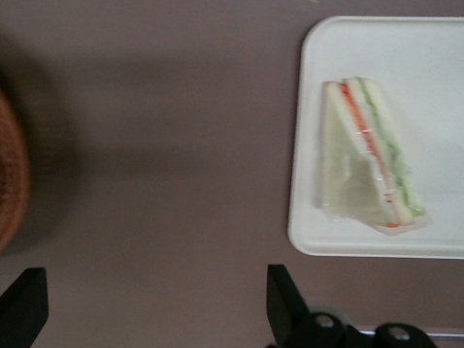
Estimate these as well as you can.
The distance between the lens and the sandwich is 0.395 m.
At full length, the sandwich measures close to 0.160 m.
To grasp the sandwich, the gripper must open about 0.082 m.
